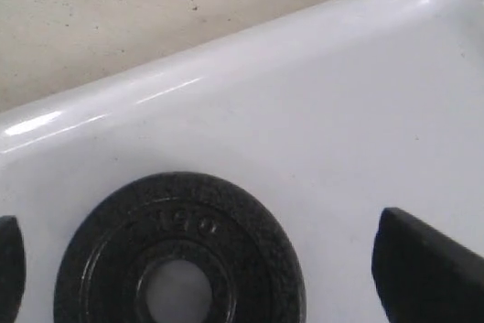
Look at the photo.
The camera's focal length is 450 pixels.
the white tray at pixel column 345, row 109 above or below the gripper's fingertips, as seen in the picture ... above
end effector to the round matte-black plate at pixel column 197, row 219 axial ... 41 millimeters
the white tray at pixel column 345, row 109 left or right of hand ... right
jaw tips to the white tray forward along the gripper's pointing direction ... 84 millimeters
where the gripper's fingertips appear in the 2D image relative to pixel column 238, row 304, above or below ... above
